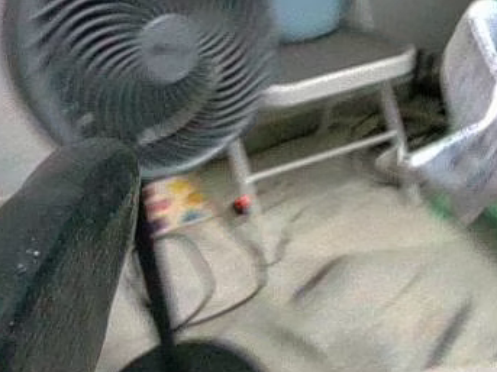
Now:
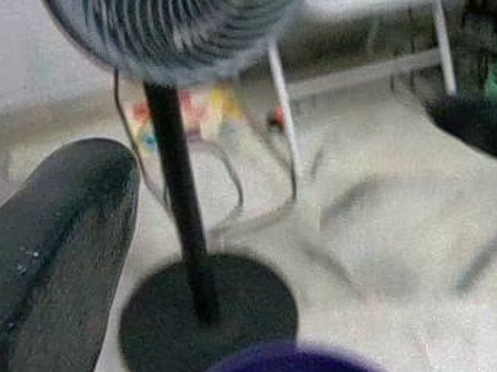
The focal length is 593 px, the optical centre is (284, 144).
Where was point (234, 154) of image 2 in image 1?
[201, 244]
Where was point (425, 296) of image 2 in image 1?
[400, 371]
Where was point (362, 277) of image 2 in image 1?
[336, 357]
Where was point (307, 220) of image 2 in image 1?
[277, 303]
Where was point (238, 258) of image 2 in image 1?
[211, 348]
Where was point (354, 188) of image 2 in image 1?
[321, 268]
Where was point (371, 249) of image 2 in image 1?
[343, 328]
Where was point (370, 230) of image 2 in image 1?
[340, 309]
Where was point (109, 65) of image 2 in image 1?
hidden
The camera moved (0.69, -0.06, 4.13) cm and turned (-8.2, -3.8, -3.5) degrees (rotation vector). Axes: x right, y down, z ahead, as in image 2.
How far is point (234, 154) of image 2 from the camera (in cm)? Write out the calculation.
In image 1: (201, 244)
Lens distortion: small
Without the rotation = (201, 244) rotated by (8.2, 3.8, 3.5) degrees = (238, 154)
Disparity in x = 238 - 234 = 4 px, too small to triangulate
Depth ≈ 126.8 cm
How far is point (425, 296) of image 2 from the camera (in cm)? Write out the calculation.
In image 1: (400, 371)
Lens distortion: small
Without the rotation = (400, 371) rotated by (8.2, 3.8, 3.5) degrees = (424, 288)
Disparity in y = 288 - 296 = -8 px, too small to triangulate
Depth ≈ 98.6 cm
